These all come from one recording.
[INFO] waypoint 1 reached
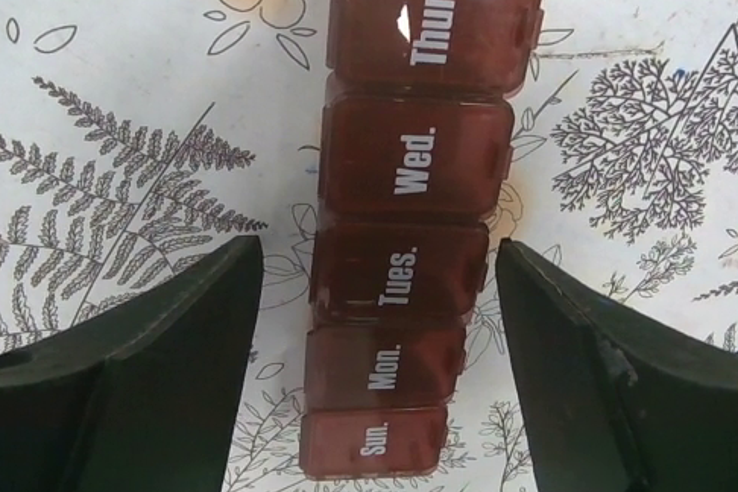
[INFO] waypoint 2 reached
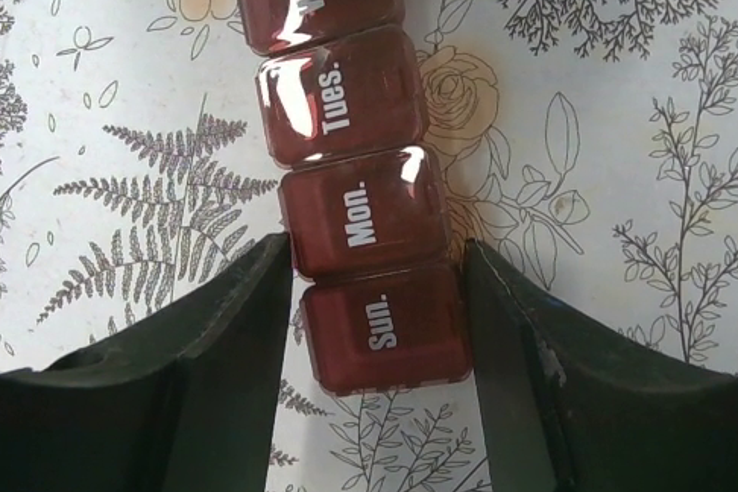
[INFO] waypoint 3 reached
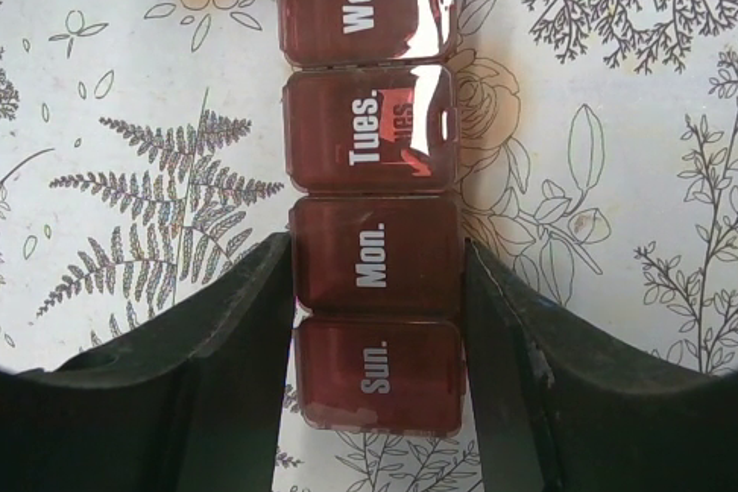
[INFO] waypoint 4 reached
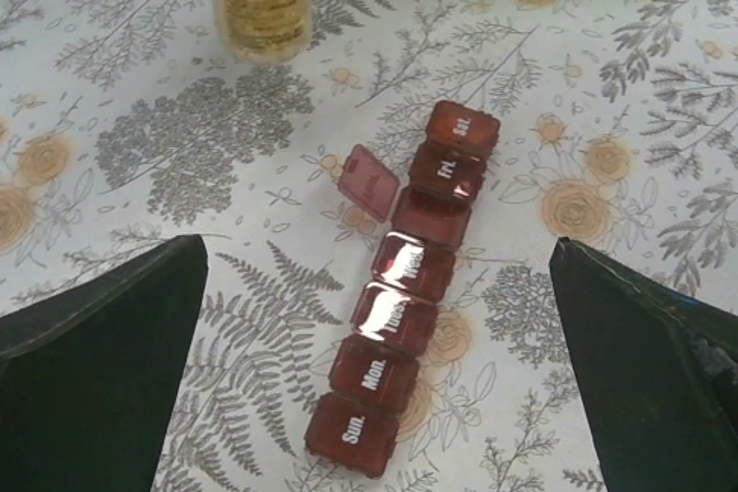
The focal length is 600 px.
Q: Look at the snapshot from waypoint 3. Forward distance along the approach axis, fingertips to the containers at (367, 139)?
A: 1 centimetre
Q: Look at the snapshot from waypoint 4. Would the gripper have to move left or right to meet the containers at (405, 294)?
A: right
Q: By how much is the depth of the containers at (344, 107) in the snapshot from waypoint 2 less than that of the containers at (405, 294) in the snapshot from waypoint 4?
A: 16 centimetres
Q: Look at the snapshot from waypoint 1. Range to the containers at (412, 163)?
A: 12 centimetres
